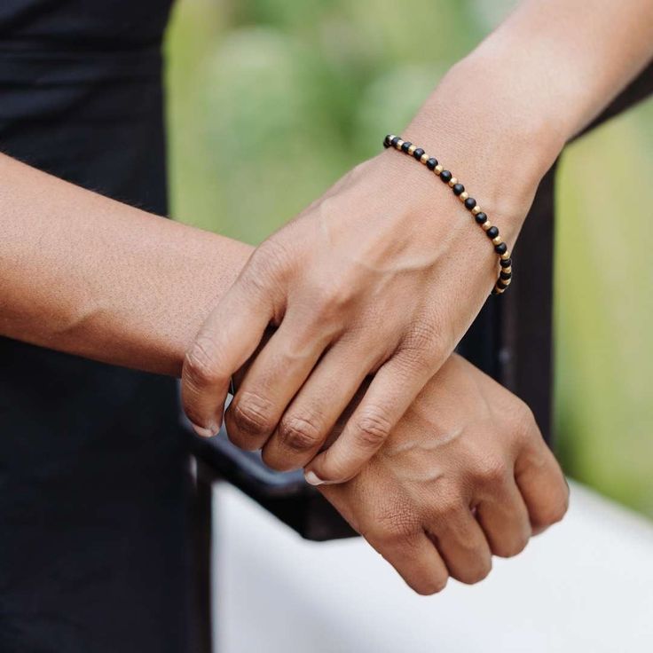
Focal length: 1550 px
Looking through the camera, the beaded bracelet @ [467, 201] is about 21.4 inches away.
As the crow flies, the spot at pixel [436, 200] to the beaded bracelet @ [467, 201] is 0.4 inches.
The distance from the camera to the spot at pixel [525, 466] is 22.4 inches.
Measured point to point, the spot at pixel [201, 277] and the spot at pixel [640, 67] are 7.9 inches apart.
Along the camera's viewing axis, the spot at pixel [201, 277] is 21.6 inches out.
Measured from the camera, the spot at pixel [640, 67] is 24.2 inches away.
